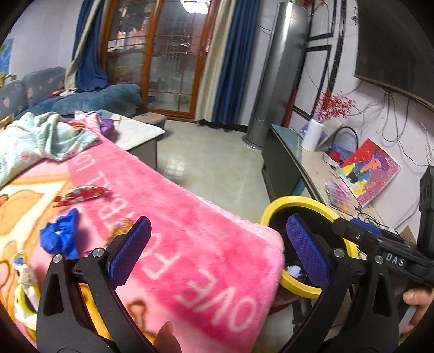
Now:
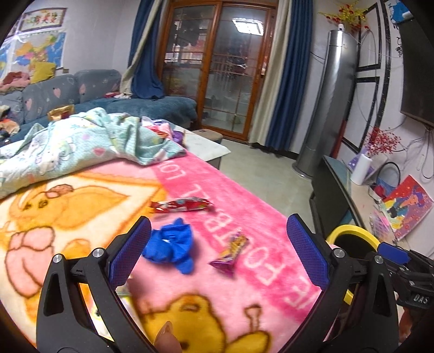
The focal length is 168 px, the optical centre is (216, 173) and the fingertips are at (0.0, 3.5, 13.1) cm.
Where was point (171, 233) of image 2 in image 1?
[62, 224]
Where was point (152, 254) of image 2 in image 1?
[44, 246]
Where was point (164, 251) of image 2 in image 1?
[53, 243]
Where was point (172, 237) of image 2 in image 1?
[63, 228]
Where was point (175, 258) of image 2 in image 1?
[62, 248]
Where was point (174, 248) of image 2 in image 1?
[62, 239]
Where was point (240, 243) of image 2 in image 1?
[127, 230]
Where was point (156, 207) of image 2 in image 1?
[59, 200]
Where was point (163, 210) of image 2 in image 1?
[64, 203]
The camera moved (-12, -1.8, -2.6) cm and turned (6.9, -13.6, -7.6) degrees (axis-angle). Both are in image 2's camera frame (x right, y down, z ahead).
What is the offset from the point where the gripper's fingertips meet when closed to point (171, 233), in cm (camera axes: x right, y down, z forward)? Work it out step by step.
Same point in image 1: (62, 224)
Lens distortion: too large to triangulate
Depth by eye ≈ 21.4 cm
Right of the camera ≈ -6.2 cm
Down from the camera ≈ 8.3 cm
Offset = (right, down, depth) - fingertips = (-6.2, 8.3, 21.4) - (0.0, 3.5, 13.1) = (-6.2, 4.8, 8.3) cm
Would the fingertips close on that exact spot? no
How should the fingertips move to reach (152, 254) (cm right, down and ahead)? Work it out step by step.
Same point in image 1: (44, 246)
Lens distortion: too large to triangulate
Depth by eye ≈ 17.4 cm
Right of the camera ≈ -7.8 cm
Down from the camera ≈ 9.8 cm
Offset = (right, down, depth) - fingertips = (-7.8, 9.8, 17.4) - (0.0, 3.5, 13.1) = (-7.8, 6.3, 4.3) cm
Would the fingertips close on that exact spot? no
